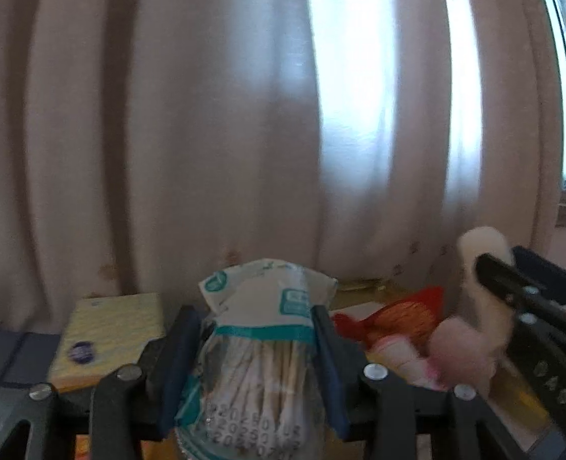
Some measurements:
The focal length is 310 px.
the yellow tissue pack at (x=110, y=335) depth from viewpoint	21.8 centimeters.
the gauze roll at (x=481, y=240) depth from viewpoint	16.7 centimeters.
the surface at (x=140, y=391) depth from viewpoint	6.6 centimeters.
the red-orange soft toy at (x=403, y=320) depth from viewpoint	27.5 centimeters.
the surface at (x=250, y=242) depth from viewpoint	32.5 centimeters.
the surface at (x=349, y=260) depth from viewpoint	37.9 centimeters.
